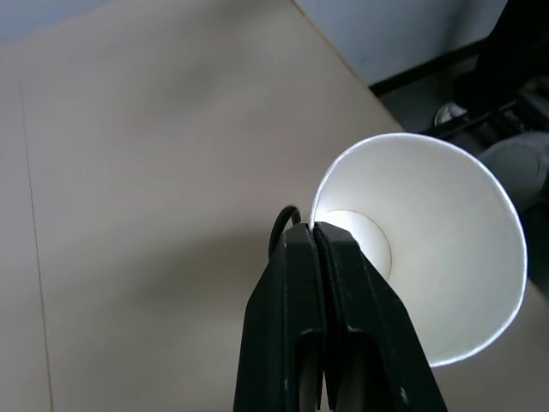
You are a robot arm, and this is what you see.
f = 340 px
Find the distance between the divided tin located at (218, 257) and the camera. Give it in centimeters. no divided tin visible
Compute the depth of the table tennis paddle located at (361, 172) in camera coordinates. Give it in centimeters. not found
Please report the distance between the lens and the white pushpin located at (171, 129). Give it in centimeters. no white pushpin in view
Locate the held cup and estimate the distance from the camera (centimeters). (446, 249), 12.7 cm
